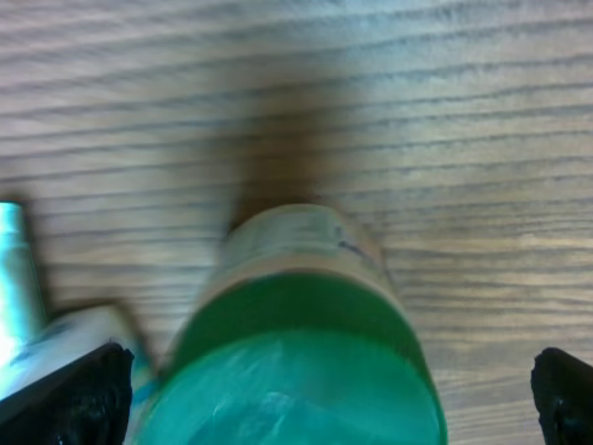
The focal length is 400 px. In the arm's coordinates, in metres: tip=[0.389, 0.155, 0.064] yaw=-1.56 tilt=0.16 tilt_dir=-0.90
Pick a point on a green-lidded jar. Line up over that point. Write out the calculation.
Green-lidded jar: at (298, 370)
Where the gripper would land: (321, 250)
Error right in the image ≈ -0.010 m
Error up in the image ≈ 0.015 m, ignoring height (the point only appears below the landing spot because of the viewpoint)
Image right, in the arm's axes = (cos(yaw), sin(yaw)) = (cos(-1.56), sin(-1.56)) = (0.011, -1.000)
Image up, in the arm's axes = (-sin(yaw), cos(yaw)) = (1.000, 0.011)
Move = error right · image right + error up · image up = -0.010 · (0.011, -1.000) + 0.015 · (1.000, 0.011) = (0.015, 0.010) m
Goal = tip + move = (0.389, 0.155) + (0.015, 0.010) = (0.404, 0.165) m
Distance to move = √(0.015² + 0.010²) = 0.018 m
Lined up to begin with (within 0.02 m)? 0.018 < 0.02, so yes
